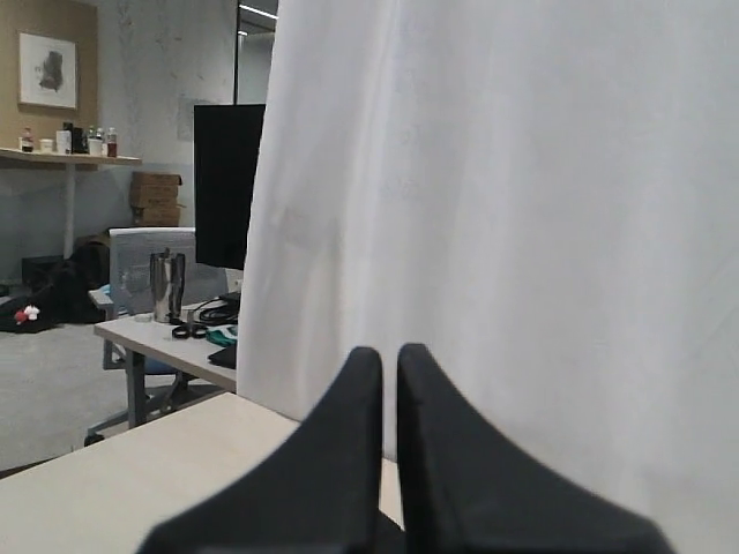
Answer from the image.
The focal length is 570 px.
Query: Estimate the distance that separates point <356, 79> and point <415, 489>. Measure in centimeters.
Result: Close to 80.1 cm.
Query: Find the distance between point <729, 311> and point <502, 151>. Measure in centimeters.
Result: About 31.0 cm.
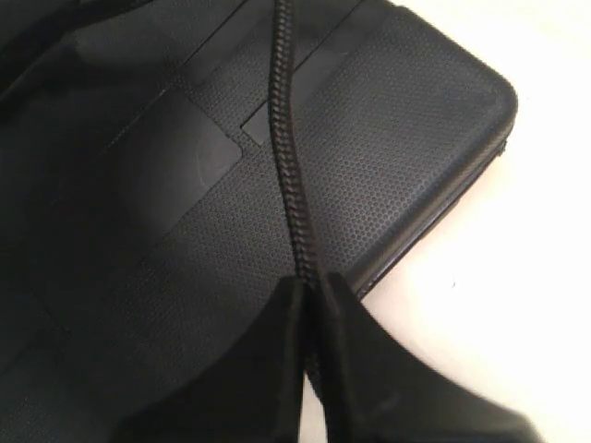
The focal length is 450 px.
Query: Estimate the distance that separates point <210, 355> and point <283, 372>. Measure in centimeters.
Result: Close to 9.7 cm.
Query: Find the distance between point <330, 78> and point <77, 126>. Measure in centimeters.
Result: About 10.6 cm.
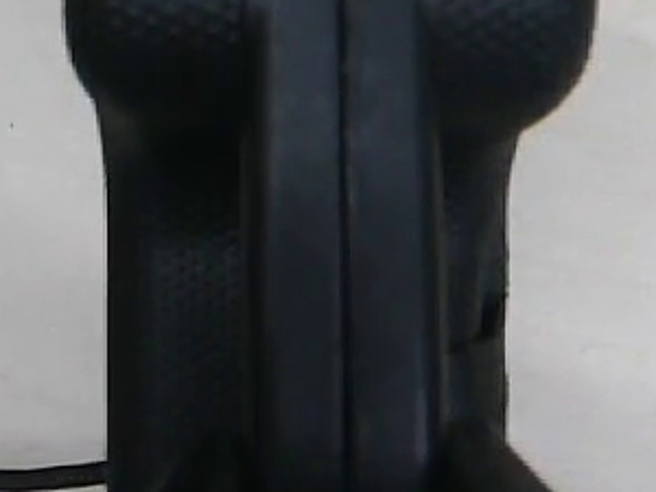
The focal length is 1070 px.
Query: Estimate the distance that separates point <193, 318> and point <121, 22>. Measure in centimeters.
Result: Close to 3.8 cm.
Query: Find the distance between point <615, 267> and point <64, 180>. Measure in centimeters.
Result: About 16.8 cm.
